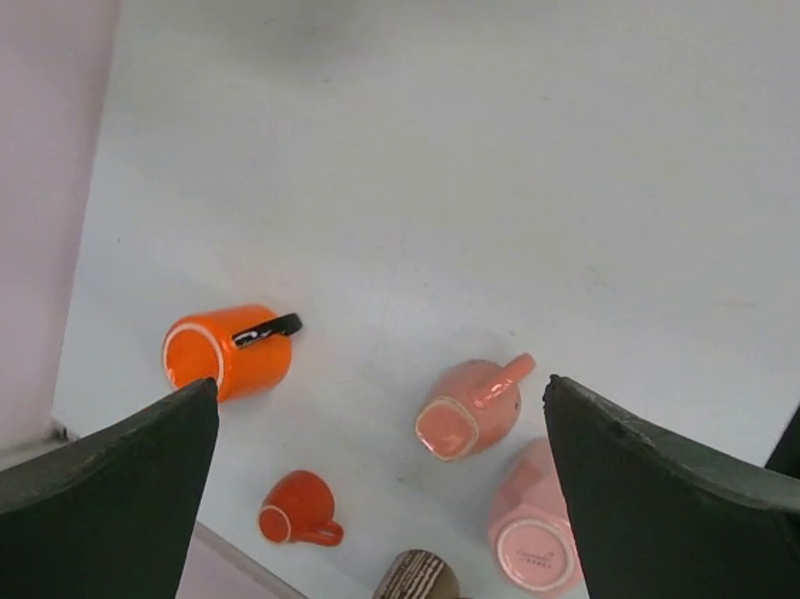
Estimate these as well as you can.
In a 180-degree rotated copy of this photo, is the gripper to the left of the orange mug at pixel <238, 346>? Yes.
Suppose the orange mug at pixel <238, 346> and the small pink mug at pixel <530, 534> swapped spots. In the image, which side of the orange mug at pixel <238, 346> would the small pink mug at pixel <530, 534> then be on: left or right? Left.
